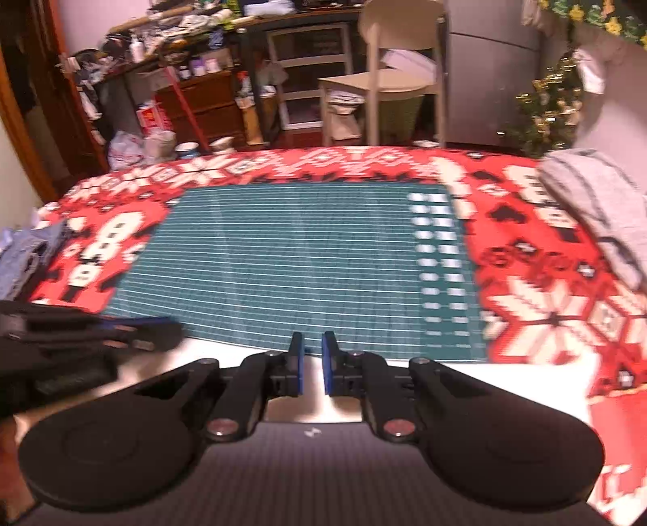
is the red cloth at (546,291) nearer to camera compared to pixel (295,419)
True or false?
false
From where the camera sits, does pixel (254,41) lie nearer than pixel (416,303)? True or false?
false
How far off is pixel (432,244) from whoever took this picture? Measure in millimetres. Tell me briefly.
226 mm, roughly.
What depth would a depth sensor at the camera report for pixel (113,145)? Measure in millimetres. Tell me briefly.
That's 1571 mm.
Checking: how far is the red cloth at (546,291) from pixel (338,367)? Measure in millimetres. Tell me briefly.
Approximately 187 mm.
